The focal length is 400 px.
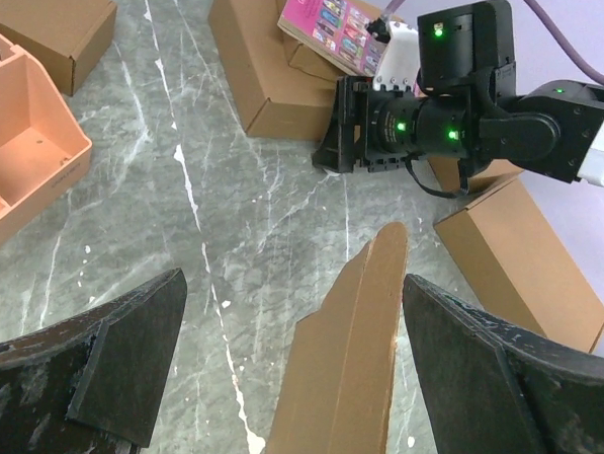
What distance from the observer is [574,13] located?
67.7 cm

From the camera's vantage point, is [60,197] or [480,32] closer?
[480,32]

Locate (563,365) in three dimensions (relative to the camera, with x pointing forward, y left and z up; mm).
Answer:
(73, -48, -26)

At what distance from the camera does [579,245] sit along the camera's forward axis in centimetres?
69.3

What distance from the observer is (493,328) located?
9.8 cm

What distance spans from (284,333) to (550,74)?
0.679 meters

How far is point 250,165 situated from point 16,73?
0.756ft

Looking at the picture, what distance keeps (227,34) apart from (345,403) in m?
0.437

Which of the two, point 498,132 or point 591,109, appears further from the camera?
point 498,132

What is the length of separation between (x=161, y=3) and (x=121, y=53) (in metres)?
0.107

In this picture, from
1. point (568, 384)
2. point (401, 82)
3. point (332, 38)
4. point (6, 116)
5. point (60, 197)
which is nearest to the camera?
point (568, 384)

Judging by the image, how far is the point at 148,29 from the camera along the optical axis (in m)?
0.463

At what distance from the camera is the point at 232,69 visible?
47.8cm

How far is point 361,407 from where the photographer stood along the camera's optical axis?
21.4 cm

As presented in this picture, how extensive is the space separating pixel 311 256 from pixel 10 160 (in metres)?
0.295

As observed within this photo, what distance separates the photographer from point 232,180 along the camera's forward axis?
17.09 inches

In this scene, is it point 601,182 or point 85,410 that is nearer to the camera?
point 85,410

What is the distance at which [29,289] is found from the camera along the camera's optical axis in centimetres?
29.9

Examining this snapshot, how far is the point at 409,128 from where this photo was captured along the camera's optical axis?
0.378 metres

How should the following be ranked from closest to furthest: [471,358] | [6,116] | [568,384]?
[568,384] → [471,358] → [6,116]

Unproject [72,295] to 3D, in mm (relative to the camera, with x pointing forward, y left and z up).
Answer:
(311, 184, -55)

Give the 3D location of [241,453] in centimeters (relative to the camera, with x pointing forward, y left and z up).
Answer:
(32.5, 5.1, -18.9)

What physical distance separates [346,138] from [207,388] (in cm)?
28.5
